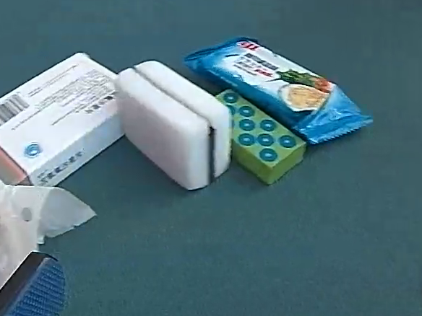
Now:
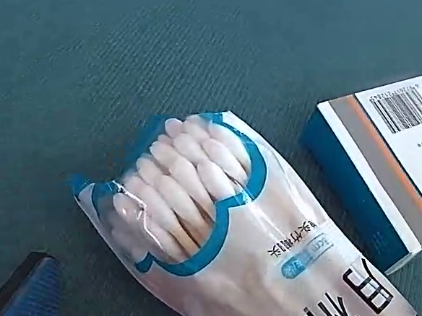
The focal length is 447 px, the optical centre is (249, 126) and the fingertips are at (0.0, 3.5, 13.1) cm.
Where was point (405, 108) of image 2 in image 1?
[6, 110]
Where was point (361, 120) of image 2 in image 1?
out of view
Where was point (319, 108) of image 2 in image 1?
out of view
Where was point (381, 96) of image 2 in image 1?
out of view
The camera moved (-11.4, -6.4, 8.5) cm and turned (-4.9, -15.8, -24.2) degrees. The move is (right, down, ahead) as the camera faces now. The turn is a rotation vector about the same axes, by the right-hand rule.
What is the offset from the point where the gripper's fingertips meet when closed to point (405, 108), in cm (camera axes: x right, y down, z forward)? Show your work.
In image 1: (6, 110)
Lens distortion: too large to triangulate
Estimated depth: about 16.6 cm
Right of the camera: about 6.1 cm
Down from the camera: about -0.7 cm
Offset = (right, down, depth) - fingertips = (6.1, -0.7, 16.6) - (0.0, 3.5, 13.1) = (6.1, -4.2, 3.5) cm
If I closed now, would that point be between the fingertips? no
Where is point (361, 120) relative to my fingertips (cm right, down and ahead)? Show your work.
In image 1: out of view, so can't triangulate
Estimated depth: about 15.8 cm
Right of the camera = (x - centre x) * depth / focal length = (361 - 249) * 15.8 / 447 = 4.0 cm
Down from the camera = (y - centre y) * depth / focal length = (120 - 126) * 15.8 / 447 = -0.2 cm
Offset = (right, down, depth) - fingertips = (4.0, -0.2, 15.8) - (0.0, 3.5, 13.1) = (4.0, -3.7, 2.7) cm
If I closed now, would that point be between the fingertips? no
